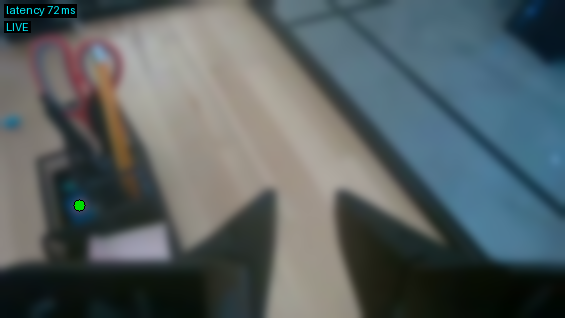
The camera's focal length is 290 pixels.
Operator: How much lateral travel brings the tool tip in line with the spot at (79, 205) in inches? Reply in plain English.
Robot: The arm's lateral step to align the jaws with the spot at (79, 205) is 8.8 in left.
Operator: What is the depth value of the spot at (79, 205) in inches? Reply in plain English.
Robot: Judging by eye, the spot at (79, 205) is 11.8 in from the camera.
